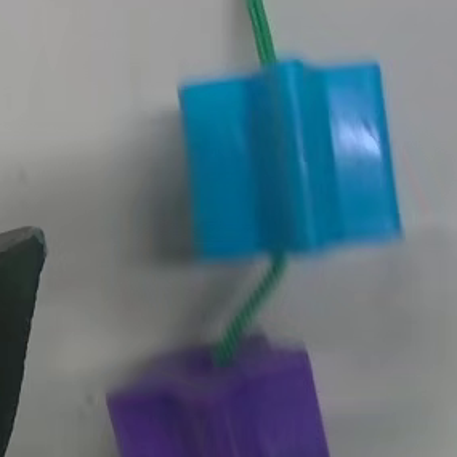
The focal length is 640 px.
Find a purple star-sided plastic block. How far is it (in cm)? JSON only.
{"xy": [223, 448], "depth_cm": 9.1}
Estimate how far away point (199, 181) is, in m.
0.096
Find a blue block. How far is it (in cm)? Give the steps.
Position in the image: (287, 140)
Edge pixels: (189, 168), (388, 146)
Apparent size = sqrt((388 - 189)^2 + (168 - 146)^2) = 200 px
Real size ≈ 3.0 cm
Depth = focal length * real size / apparent size = 640 * 3.0 / 200 = 9.6 cm
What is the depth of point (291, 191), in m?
0.090
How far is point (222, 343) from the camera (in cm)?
10.8
